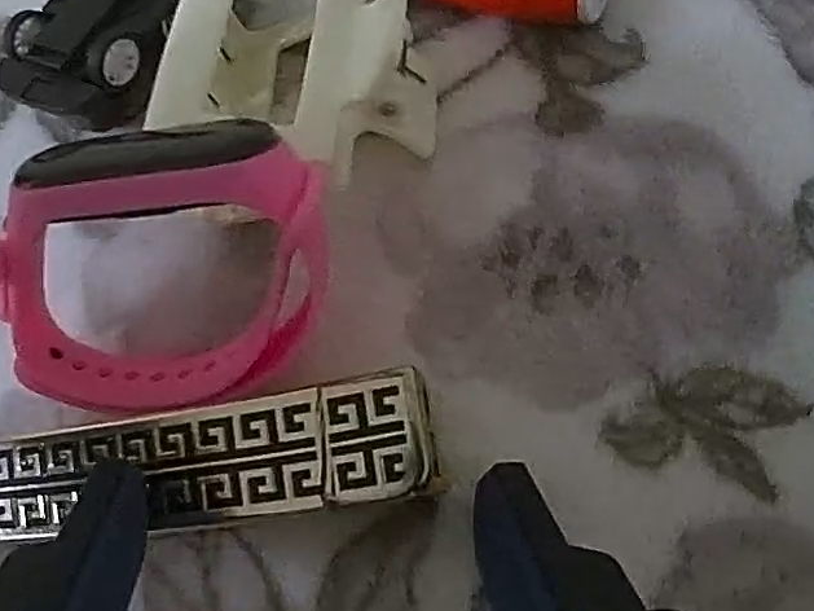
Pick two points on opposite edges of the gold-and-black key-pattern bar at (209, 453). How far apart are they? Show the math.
True size ≈ 1.9 cm
Endpoints: (202, 408), (221, 526)
Size in the image = sqrt((221 - 202)^2 + (526 - 408)^2) = 120 px
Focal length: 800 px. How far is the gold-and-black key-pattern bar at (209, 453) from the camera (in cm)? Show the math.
Depth = focal length * true size / size in the image = 800 * 1.9 / 120 = 12.7 cm
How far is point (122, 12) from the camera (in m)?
0.162
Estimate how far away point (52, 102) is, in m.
0.158
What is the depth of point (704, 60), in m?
0.142
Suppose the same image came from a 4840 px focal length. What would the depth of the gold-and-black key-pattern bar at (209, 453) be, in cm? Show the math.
Depth = focal length * true size / size in the image = 4840 * 1.9 / 120 = 76.6 cm
